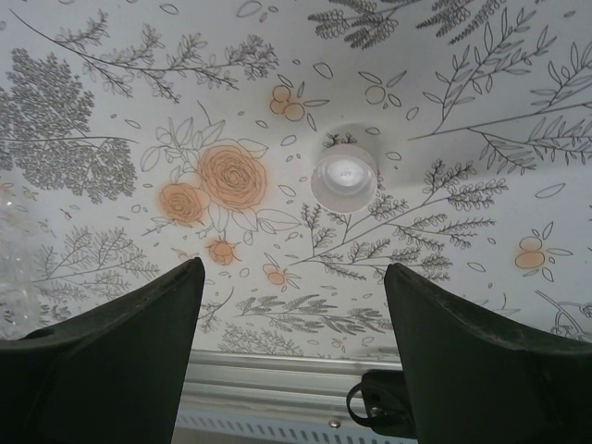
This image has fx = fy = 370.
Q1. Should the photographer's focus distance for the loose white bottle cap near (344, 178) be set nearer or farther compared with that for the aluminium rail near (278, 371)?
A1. nearer

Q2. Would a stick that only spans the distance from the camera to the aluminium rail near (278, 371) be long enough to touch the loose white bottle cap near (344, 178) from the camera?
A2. yes

